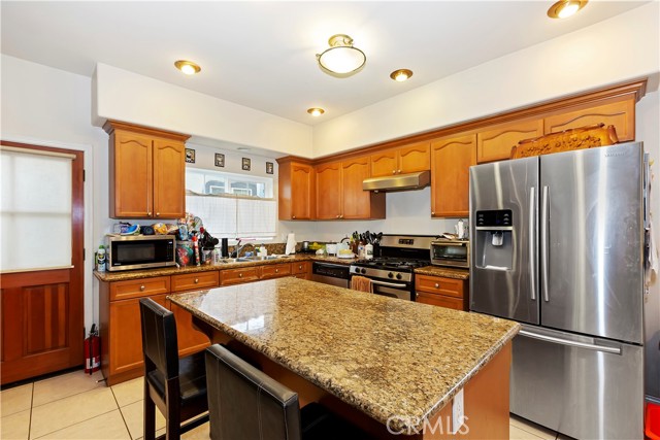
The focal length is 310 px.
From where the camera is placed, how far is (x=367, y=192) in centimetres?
385

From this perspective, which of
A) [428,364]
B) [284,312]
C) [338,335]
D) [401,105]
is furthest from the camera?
[401,105]

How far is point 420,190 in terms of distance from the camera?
12.1ft

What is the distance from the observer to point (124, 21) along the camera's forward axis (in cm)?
217

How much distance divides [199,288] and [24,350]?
1503 mm

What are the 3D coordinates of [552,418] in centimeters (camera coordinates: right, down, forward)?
(146, 131, 204)

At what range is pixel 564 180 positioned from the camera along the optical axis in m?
2.00

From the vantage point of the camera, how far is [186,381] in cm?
149

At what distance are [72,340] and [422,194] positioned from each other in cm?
390

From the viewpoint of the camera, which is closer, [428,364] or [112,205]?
[428,364]

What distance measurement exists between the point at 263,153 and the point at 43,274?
8.49 feet

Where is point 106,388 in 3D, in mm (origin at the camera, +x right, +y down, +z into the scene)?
(-1884, 1427, 2607)

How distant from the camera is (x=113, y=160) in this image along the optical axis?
2914mm

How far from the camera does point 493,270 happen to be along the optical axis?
232 cm

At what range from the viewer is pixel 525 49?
2504 millimetres

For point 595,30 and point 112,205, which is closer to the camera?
point 595,30

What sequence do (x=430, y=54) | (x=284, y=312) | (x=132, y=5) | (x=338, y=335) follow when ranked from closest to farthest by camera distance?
(x=338, y=335)
(x=284, y=312)
(x=132, y=5)
(x=430, y=54)

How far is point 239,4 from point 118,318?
263 centimetres

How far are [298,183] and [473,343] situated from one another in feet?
11.7

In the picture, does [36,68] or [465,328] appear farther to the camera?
[36,68]

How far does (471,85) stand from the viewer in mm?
2840

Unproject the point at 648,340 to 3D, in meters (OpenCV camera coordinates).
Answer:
(2.36, 0.90, 2.29)

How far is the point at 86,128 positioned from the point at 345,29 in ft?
8.73
